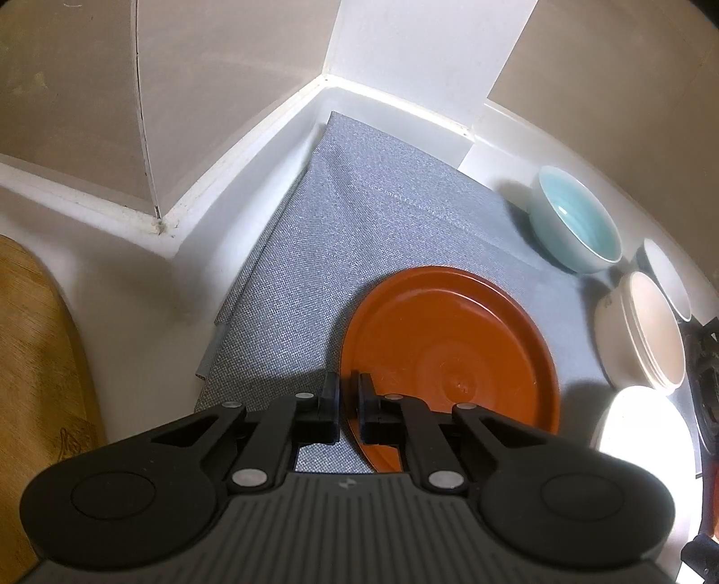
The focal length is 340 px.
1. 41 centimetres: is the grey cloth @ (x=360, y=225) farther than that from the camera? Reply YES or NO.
NO
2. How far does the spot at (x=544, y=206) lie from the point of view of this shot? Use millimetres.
It's roughly 257 millimetres from the lens.
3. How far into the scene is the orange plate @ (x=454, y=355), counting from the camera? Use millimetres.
Its depth is about 190 millimetres.
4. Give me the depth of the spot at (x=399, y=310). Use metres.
Its depth is about 0.193 metres.
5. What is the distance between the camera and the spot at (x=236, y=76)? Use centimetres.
The depth is 13.5 centimetres.
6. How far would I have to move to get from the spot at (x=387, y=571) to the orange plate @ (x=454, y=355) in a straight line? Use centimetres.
16.3 centimetres or so.
